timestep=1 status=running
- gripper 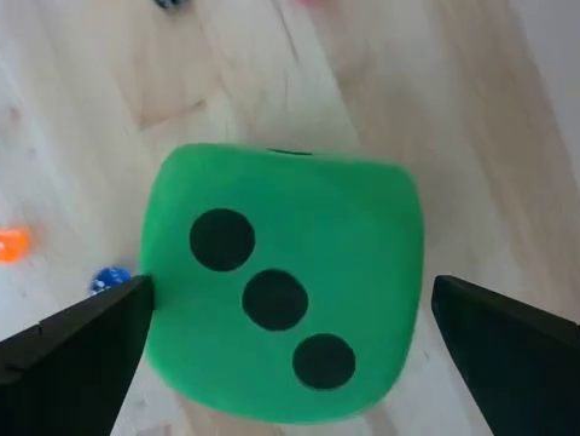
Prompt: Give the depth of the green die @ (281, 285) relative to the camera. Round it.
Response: around 4 in

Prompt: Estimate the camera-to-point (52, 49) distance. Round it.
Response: around 7 in

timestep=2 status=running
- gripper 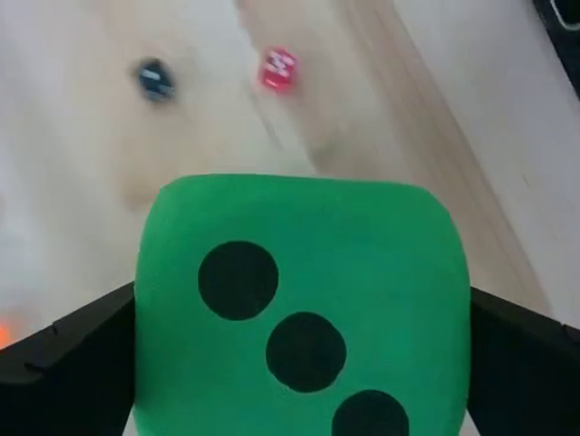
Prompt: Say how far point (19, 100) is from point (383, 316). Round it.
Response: around 7 in

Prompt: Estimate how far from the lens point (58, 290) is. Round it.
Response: around 7 in

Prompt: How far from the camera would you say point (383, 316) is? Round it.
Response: around 3 in

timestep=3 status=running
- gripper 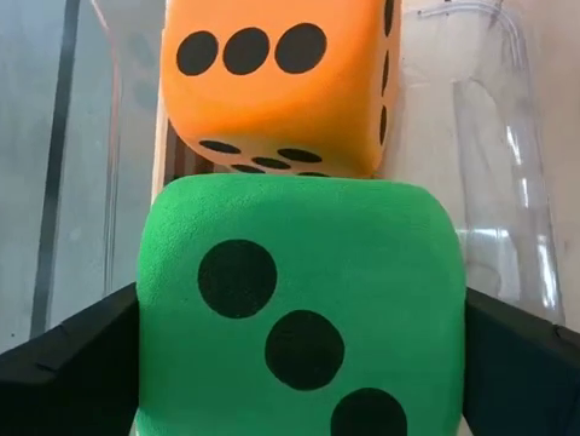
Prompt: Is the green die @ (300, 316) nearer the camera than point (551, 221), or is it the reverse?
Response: the green die @ (300, 316)

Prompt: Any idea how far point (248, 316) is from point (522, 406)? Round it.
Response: around 2 in

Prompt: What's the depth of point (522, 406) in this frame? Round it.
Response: around 3 in

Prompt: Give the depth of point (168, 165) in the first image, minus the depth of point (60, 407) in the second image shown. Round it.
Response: 2 in

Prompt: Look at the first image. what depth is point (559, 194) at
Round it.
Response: around 7 in

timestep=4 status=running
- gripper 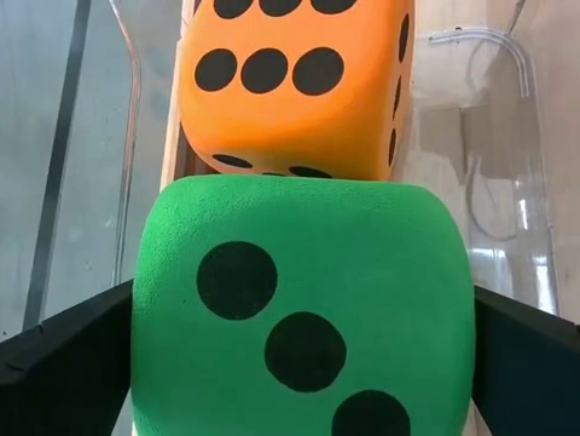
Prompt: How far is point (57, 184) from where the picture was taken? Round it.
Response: around 55 in

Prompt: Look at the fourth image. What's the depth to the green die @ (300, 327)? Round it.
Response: around 3 in

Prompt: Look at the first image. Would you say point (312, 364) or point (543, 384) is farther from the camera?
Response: point (312, 364)

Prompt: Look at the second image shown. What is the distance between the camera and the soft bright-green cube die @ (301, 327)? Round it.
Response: around 3 in

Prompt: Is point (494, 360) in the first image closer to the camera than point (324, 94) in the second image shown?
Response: yes

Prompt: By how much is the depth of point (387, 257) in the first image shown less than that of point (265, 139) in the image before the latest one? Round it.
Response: 1 in

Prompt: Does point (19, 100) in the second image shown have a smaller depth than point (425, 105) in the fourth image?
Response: yes

